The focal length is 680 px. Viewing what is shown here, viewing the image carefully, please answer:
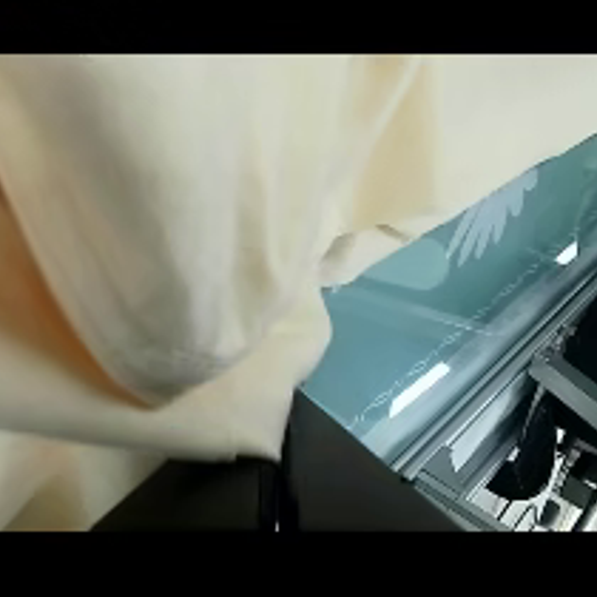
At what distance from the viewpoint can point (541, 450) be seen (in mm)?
653

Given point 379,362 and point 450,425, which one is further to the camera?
point 450,425

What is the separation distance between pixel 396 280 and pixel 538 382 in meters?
0.307

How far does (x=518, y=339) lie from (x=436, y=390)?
0.425 ft

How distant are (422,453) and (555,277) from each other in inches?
7.32

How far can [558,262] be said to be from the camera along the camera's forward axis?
0.518 metres

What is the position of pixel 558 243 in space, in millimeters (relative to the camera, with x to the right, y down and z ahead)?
(188, -40, 496)

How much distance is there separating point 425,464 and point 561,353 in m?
0.176

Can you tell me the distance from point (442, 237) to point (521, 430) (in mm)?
373

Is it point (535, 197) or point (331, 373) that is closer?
point (331, 373)

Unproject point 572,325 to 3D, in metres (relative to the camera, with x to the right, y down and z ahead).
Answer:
(0.225, 0.022, 0.564)

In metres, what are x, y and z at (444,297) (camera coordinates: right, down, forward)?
(0.079, -0.001, 0.370)

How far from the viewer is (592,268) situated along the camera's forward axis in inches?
23.86

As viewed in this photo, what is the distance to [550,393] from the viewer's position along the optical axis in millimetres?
558

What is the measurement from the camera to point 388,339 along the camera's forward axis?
33.6 centimetres

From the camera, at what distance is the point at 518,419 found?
61.3 cm

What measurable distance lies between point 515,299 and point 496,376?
64 mm

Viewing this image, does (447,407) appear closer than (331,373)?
No

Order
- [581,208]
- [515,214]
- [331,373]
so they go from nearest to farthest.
1. [331,373]
2. [515,214]
3. [581,208]

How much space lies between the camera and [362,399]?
1.130ft

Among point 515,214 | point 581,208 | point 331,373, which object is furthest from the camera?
point 581,208

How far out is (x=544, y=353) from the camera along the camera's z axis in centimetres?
53.2

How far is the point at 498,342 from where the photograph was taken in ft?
1.594
